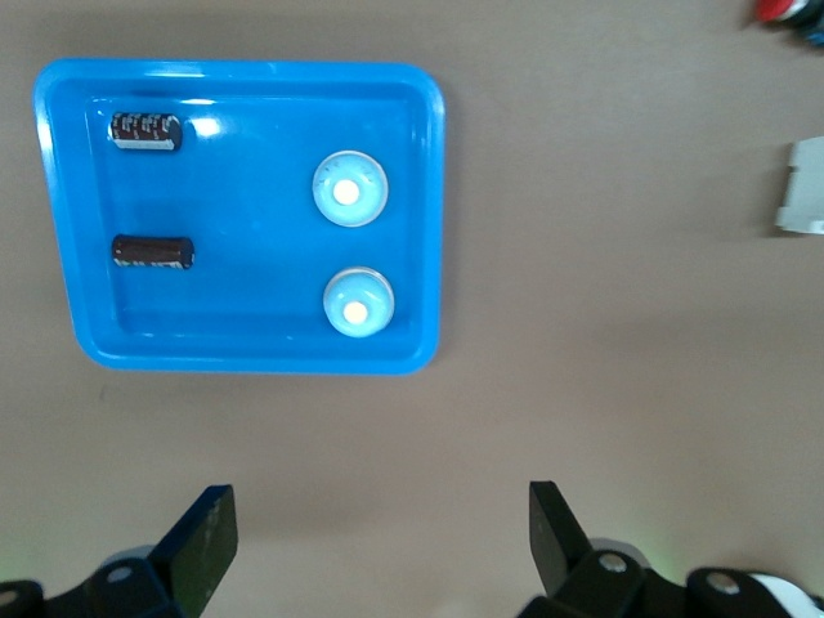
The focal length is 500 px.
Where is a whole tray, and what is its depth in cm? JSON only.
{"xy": [258, 354], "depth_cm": 46.5}
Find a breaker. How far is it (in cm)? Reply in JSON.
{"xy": [805, 188], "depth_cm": 41.7}
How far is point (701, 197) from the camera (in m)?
0.442
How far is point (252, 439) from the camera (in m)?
0.518
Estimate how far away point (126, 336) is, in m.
0.478
